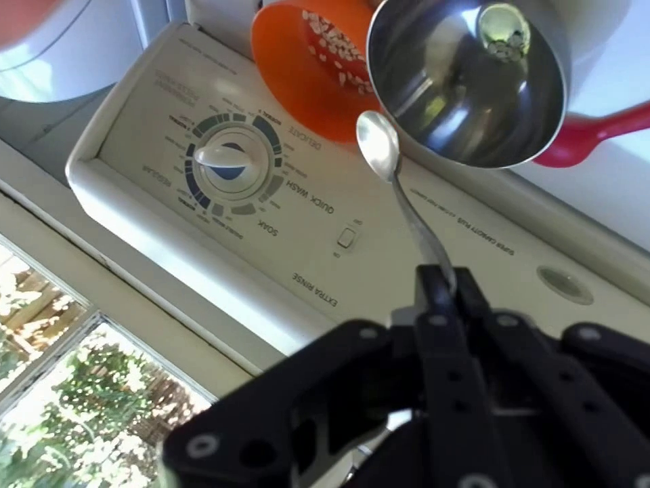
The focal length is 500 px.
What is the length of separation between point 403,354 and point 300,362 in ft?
0.092

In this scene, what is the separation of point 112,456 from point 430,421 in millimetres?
3280

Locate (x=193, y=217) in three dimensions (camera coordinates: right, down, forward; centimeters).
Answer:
(-11.5, -2.3, 44.4)

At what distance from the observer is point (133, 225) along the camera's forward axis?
444 mm

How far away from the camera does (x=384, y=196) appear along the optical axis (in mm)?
410

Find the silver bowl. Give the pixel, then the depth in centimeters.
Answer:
(415, 41), 30.8 centimeters

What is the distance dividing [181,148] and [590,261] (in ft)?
1.168

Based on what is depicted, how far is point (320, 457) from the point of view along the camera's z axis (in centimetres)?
10.5

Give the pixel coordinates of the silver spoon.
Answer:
(379,144)

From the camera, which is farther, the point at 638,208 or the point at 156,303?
the point at 156,303

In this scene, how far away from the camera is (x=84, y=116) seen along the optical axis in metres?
0.789

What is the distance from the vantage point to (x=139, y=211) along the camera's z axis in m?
0.438

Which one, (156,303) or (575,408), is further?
(156,303)

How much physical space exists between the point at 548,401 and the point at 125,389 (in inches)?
129.26

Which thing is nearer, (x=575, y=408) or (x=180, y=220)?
(x=575, y=408)

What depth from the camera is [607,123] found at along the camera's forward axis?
11.71 inches

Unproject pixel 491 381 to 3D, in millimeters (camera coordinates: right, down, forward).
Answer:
(40, 33, 118)

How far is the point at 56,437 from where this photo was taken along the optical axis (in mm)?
2872

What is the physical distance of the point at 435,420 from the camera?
83 mm
